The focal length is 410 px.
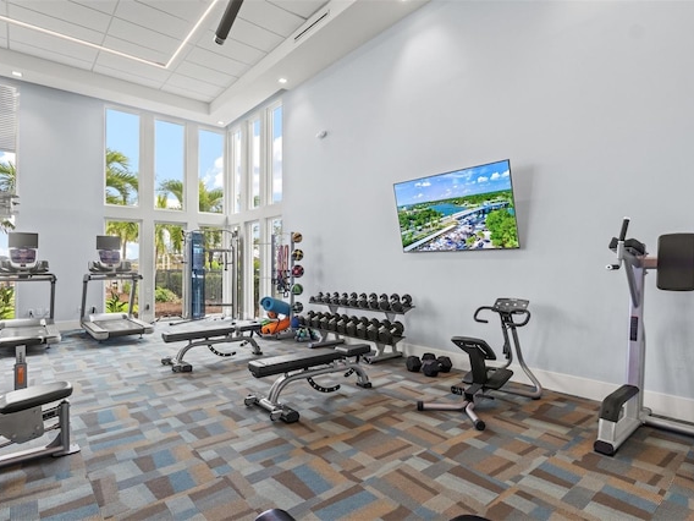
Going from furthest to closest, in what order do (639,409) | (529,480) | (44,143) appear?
1. (44,143)
2. (639,409)
3. (529,480)

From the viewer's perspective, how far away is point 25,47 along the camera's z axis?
635 centimetres

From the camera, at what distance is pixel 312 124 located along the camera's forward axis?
6.54 metres

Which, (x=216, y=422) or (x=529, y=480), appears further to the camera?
(x=216, y=422)

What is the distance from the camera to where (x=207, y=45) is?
6193mm

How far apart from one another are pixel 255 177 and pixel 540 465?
295 inches

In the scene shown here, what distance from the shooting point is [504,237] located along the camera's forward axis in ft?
12.6

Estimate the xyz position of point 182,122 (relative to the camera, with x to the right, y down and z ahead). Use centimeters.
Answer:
(-351, -294, 881)

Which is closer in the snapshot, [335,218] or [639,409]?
[639,409]

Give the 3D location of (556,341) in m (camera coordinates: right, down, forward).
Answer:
(1.83, 0.71, 3.54)

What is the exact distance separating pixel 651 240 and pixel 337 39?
4.47m

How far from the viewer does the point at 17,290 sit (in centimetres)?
693

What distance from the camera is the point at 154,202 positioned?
27.3 ft

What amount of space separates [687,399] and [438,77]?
12.2 feet

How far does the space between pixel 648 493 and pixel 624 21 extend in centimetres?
329

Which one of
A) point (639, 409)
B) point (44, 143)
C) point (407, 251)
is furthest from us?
point (44, 143)

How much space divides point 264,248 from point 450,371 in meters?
5.04

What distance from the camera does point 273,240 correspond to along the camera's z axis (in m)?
6.92

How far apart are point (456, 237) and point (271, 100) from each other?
5227mm

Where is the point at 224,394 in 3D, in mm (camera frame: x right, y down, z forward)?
(-1062, 1159, 3564)

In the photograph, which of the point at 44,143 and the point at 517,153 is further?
the point at 44,143

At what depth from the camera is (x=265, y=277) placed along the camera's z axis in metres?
8.24

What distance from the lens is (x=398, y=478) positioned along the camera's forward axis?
7.04 feet
